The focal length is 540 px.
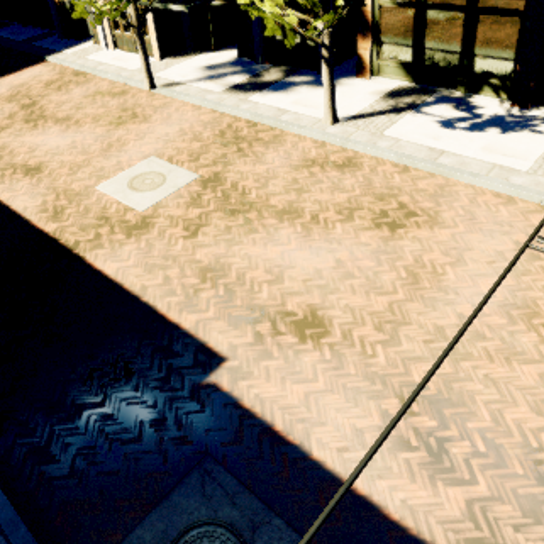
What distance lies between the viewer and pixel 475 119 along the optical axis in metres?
15.3

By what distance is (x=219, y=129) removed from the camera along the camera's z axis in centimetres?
1627

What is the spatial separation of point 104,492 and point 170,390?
1786mm

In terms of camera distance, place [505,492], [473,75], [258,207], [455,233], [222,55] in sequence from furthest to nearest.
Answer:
1. [222,55]
2. [473,75]
3. [258,207]
4. [455,233]
5. [505,492]

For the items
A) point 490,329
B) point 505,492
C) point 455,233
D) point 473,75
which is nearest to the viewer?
point 505,492

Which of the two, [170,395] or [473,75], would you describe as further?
[473,75]

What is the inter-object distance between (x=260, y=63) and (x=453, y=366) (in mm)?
14599

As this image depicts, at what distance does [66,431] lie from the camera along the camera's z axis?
867 cm

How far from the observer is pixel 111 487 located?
26.2 feet

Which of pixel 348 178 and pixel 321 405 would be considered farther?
pixel 348 178

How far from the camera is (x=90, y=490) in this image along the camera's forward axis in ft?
26.1

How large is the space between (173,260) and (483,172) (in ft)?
24.8

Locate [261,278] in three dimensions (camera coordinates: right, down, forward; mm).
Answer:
(-250, 62, 11055)

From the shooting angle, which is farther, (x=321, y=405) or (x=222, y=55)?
(x=222, y=55)

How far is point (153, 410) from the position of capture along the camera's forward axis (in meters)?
8.88

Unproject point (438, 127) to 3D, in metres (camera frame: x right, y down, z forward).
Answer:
(4.50, -4.04, 15.05)

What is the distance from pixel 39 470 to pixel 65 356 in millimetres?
2106

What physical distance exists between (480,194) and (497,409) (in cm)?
574

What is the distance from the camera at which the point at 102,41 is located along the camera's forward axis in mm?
22932

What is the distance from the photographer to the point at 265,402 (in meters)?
8.93

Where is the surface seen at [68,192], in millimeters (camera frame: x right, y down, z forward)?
(-5542, -2182, 14053)

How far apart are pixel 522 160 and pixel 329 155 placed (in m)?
4.58

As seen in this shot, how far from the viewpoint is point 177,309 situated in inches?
415
